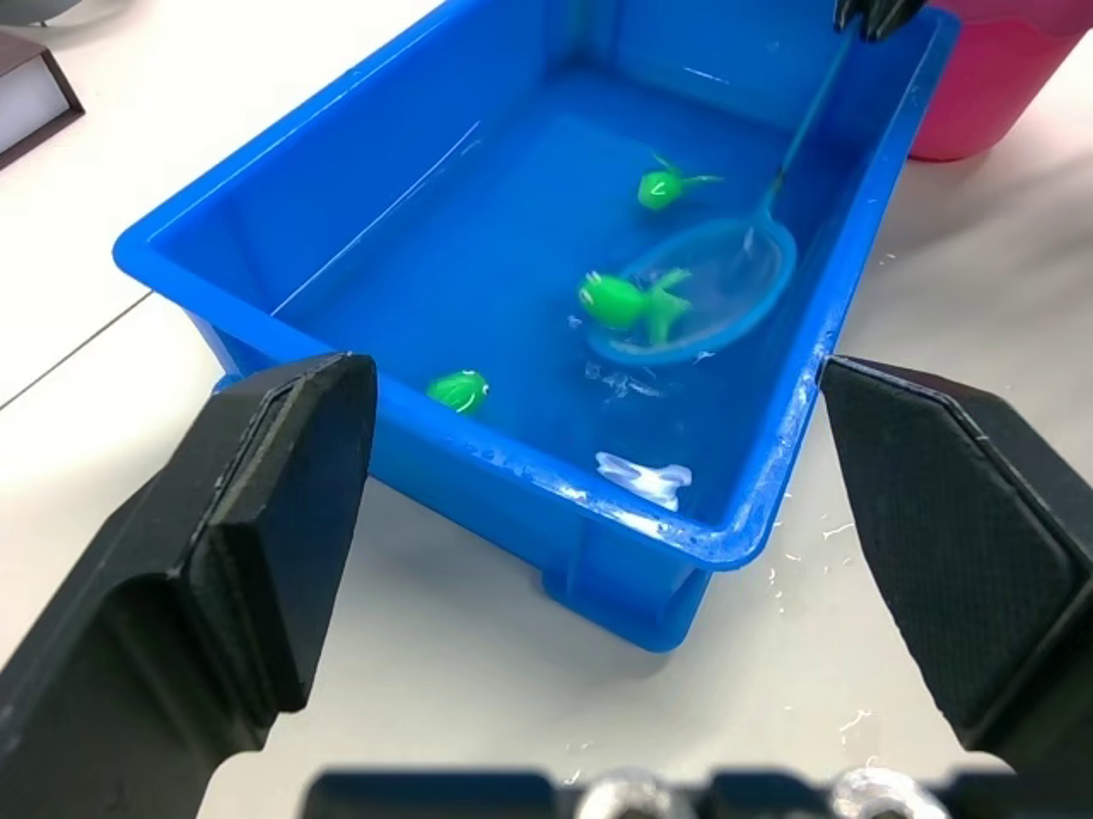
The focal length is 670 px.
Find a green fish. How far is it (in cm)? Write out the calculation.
Location: (612, 299)
Endpoints: (587, 310), (691, 306)
Size in pixels = sqrt((691 - 587)**2 + (310 - 306)**2) = 104 px
Physical size ~ 4.0 cm
Depth = focal length * physical size / size in pixels = 670 * 4.0 / 104 = 25.8 cm
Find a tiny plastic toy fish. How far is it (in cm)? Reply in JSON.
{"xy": [661, 186], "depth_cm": 29.7}
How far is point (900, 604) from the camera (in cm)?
7.8
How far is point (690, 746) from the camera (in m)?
0.199
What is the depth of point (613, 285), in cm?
24.5
